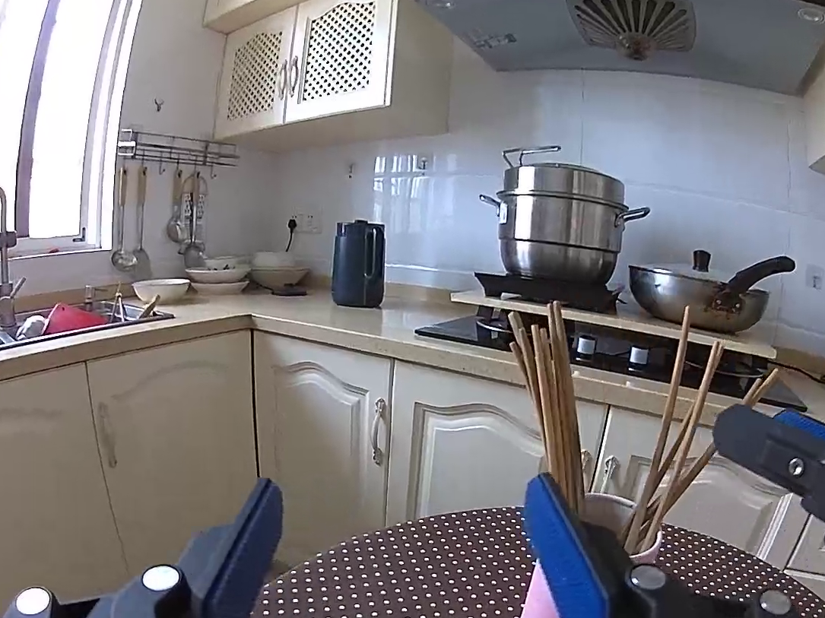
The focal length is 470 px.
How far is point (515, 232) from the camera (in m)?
0.926
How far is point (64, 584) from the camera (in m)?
0.703
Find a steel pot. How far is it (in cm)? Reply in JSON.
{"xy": [562, 222], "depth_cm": 86.3}
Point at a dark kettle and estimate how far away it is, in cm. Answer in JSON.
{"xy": [358, 263], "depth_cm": 121.0}
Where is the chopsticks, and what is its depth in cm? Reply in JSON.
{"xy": [558, 411], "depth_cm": 28.1}
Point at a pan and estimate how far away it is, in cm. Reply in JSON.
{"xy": [702, 298], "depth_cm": 70.3}
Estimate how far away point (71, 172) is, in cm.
111.2
